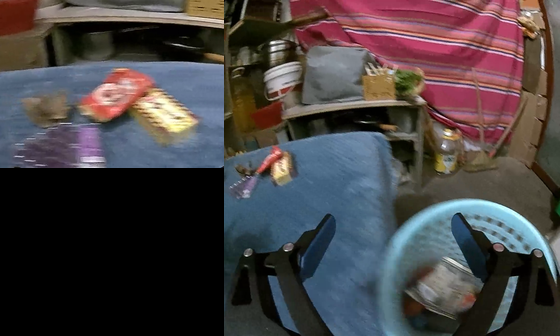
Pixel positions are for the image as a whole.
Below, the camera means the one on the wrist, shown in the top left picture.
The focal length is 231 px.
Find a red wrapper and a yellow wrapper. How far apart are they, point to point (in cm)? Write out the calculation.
Red wrapper: at (117, 95), depth ≈ 32.5 cm
Yellow wrapper: at (164, 114), depth ≈ 29.5 cm
Difference across the image ≈ 6.6 cm
Depth difference = 32.5 - 29.5 = 3.0 cm
Straight-line distance = sqrt(difference across the image^2 + depth difference^2) = sqrt(6.6^2 + 3.0^2) = 7.2 cm
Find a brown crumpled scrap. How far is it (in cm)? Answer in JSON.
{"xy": [47, 108], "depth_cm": 28.6}
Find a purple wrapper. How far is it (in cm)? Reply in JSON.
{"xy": [65, 153], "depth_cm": 26.0}
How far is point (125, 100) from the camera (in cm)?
30.7
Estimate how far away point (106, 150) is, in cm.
27.1
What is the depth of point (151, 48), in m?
0.91
